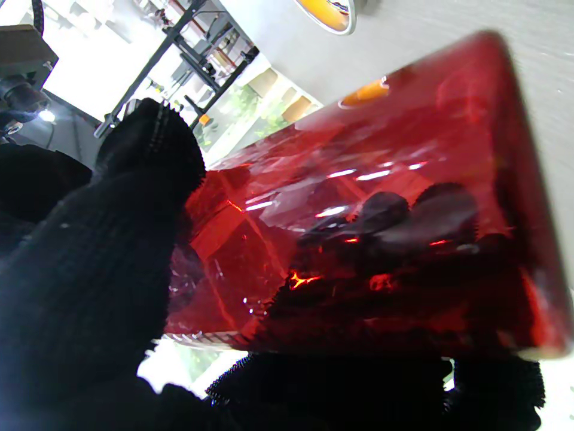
Operator: Depth estimate for point <355, 33>, please.
Robot: roughly 0.318 meters
Operator: Determine whether point <565, 197> is positioned farther from the camera than point <36, 33>. True or false?
Robot: true
Operator: Say how far point <355, 33> is from point <565, 197>.
Robot: roughly 0.229 meters
Operator: Give me the depth of point <334, 21>.
Robot: roughly 0.285 meters
